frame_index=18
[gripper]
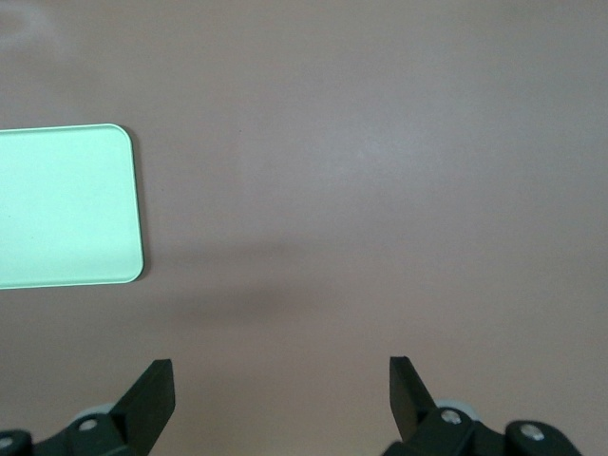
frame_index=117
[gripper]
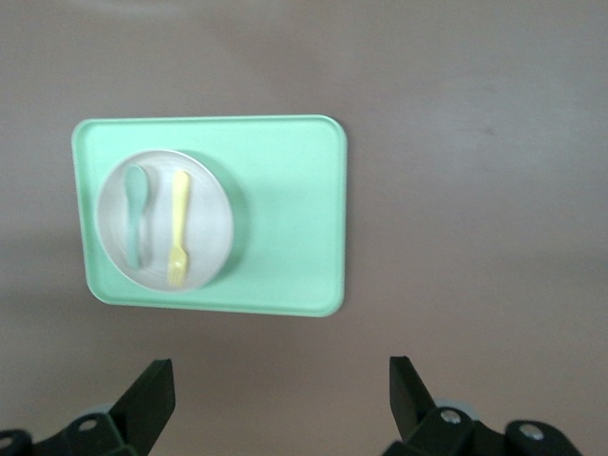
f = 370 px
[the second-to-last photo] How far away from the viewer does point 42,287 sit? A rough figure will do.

Roughly 63 cm.

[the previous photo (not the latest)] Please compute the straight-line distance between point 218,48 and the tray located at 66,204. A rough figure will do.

36 cm

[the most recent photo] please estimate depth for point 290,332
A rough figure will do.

The camera is 52 cm from point 290,332.

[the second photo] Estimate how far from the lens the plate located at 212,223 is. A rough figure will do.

Around 50 cm.

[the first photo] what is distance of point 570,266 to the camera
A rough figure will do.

It's roughly 61 cm from the lens.

